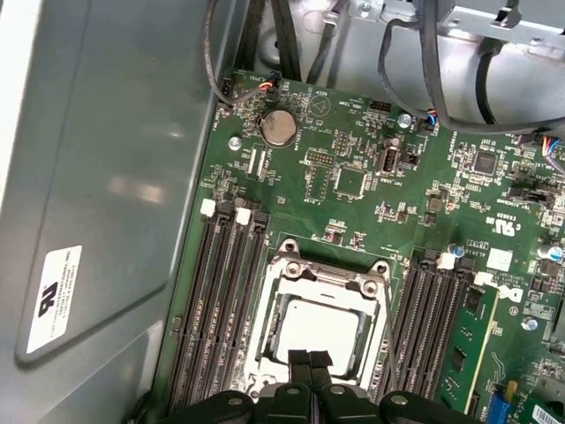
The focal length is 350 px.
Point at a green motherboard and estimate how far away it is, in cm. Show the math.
Location: (350, 180)
Endpoints: (184, 247), (539, 254)
Apparent size = √((539 − 184)² + (254 − 247)²) = 355 px
Actual size ≈ 21.2 cm
Depth = focal length × actual size ÷ apparent size = 350 × 21.2 ÷ 355 = 20.9 cm
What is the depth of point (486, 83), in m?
0.214
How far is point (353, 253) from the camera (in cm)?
20.9
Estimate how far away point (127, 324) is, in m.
0.162
